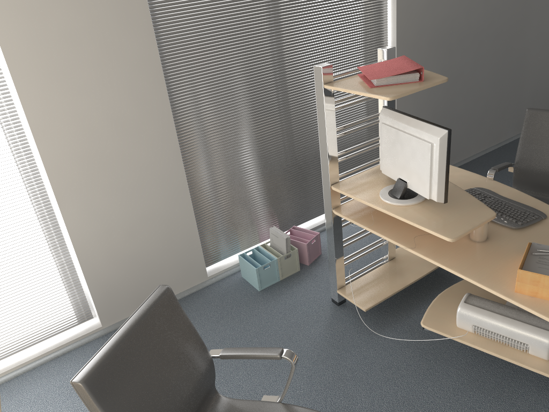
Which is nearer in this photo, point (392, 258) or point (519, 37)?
point (392, 258)

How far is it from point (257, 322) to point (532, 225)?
5.63ft

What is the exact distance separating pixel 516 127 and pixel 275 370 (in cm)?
416

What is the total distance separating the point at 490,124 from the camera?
5002 millimetres

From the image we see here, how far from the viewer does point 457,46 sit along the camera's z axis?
430cm

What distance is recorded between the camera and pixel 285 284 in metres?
3.44

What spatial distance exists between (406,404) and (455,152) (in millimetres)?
3078

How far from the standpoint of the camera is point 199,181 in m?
3.32

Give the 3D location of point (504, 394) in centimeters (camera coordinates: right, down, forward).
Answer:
(117, 95, 241)

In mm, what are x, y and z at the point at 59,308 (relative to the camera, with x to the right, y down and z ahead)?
(-1375, 657, 3044)

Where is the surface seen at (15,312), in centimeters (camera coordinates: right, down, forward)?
(-158, 65, 289)

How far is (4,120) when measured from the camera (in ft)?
8.30

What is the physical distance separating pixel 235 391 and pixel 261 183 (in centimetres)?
157

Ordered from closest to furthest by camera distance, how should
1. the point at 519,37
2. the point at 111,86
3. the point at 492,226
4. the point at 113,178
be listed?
the point at 492,226 → the point at 111,86 → the point at 113,178 → the point at 519,37

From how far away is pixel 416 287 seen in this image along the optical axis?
323 centimetres

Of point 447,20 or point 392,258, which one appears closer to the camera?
point 392,258

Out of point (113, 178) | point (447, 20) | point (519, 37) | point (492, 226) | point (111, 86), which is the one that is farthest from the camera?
point (519, 37)

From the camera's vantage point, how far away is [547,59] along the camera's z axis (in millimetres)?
5223

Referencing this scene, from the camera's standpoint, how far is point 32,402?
273cm

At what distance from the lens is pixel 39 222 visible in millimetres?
2814

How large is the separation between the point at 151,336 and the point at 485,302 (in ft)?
5.45

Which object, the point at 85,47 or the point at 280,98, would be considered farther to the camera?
the point at 280,98

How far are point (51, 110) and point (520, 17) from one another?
4.43 metres
